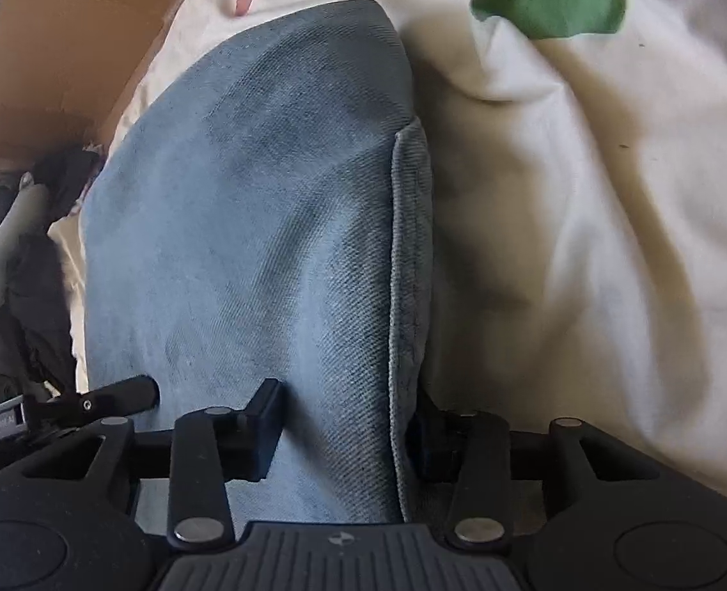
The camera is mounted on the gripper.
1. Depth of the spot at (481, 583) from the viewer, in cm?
Estimated at 4.9 cm.
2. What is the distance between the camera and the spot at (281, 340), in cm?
About 13.4 cm.
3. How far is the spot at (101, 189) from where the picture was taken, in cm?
Close to 23.8 cm.
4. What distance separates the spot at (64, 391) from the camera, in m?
The camera is 0.654 m from the spot at (64, 391).
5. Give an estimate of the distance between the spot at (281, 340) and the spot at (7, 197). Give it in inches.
Best guess: 34.6 in.
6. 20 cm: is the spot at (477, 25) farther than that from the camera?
No.
